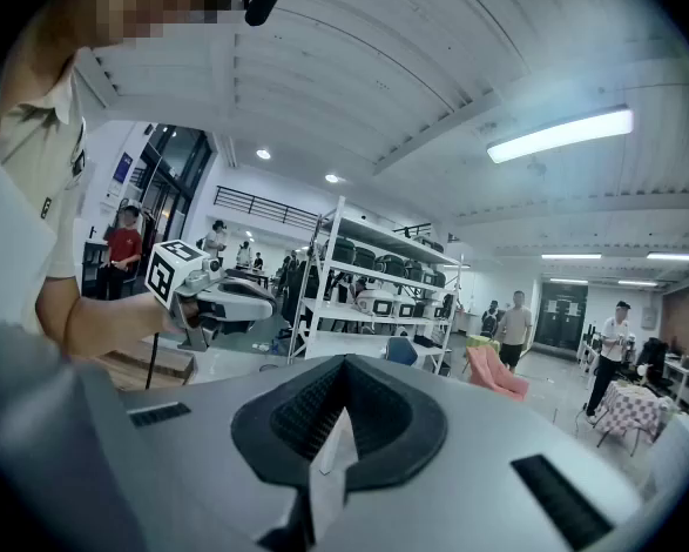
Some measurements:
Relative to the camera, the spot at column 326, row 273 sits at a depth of 4.7 ft.
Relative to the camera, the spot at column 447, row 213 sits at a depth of 9.3 ft.
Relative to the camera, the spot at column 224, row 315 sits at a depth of 0.7 ft.
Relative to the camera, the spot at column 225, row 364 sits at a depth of 5.3 ft.
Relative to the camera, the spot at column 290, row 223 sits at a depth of 23.2 ft.
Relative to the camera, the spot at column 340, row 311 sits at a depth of 5.3 ft.
